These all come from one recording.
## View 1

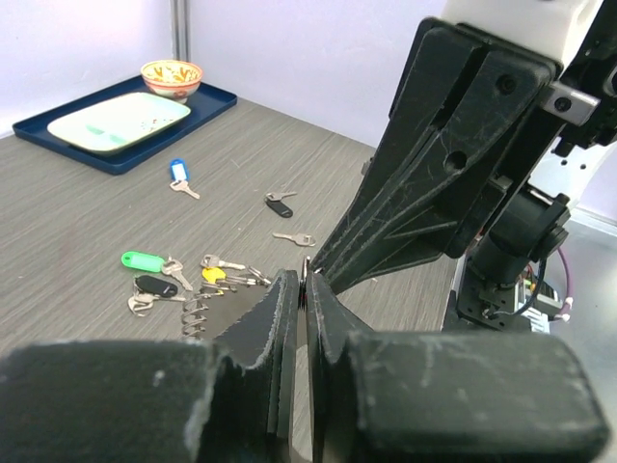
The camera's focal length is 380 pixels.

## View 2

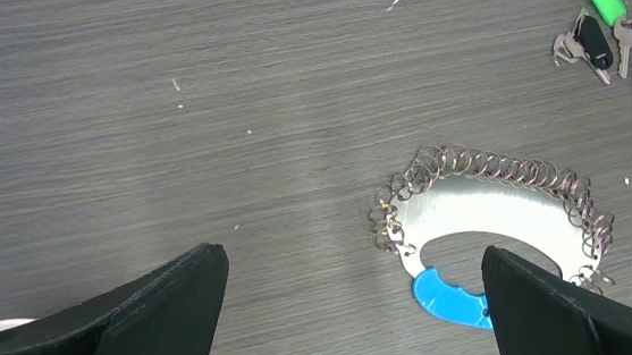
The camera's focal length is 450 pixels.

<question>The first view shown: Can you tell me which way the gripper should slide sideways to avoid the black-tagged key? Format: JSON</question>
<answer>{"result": "right"}</answer>
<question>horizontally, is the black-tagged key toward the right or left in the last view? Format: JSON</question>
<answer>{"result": "right"}</answer>
